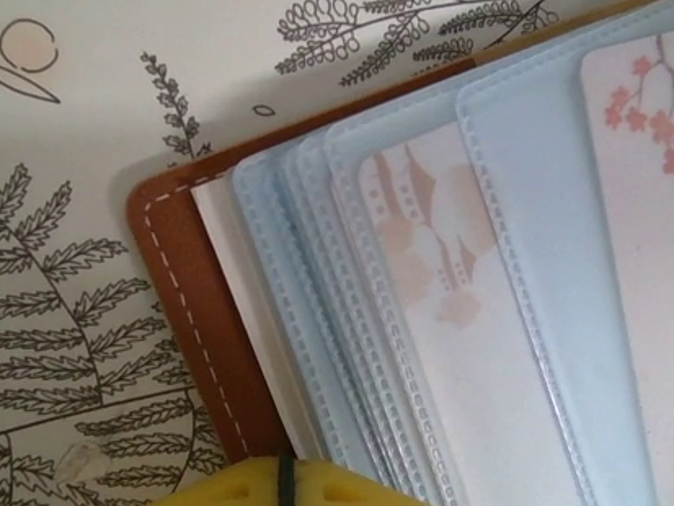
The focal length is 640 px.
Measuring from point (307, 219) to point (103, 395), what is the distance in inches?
1.50

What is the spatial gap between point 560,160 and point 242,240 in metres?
0.047

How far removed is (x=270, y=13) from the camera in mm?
94

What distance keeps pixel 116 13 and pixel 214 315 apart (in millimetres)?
44

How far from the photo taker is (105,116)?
3.38 inches

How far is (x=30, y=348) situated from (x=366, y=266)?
47 mm

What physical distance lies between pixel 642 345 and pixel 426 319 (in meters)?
0.038

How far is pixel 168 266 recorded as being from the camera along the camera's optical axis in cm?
8.7

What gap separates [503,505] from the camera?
94 mm

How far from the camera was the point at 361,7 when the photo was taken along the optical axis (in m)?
0.099

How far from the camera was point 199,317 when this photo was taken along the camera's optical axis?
0.088 m

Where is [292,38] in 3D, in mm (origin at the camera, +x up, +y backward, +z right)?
(32, -96, -7)

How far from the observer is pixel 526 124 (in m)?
0.093

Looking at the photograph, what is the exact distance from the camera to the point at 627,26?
0.328 feet

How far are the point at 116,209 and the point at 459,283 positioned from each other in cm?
4.9

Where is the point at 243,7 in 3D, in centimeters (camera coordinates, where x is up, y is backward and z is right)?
(3.6, -9.3, -1.4)

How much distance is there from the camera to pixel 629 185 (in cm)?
10.0

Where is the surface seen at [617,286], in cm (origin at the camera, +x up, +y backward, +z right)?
(-0.5, -10.0, 4.2)
